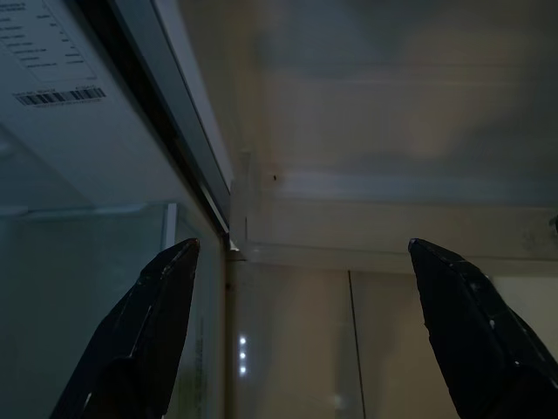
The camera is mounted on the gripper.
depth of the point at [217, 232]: 60.9 cm
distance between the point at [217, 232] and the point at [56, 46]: 40.8 cm
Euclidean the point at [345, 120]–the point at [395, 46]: 8.9 cm
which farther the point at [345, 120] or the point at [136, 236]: The point at [136, 236]
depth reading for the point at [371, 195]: 41.6 cm
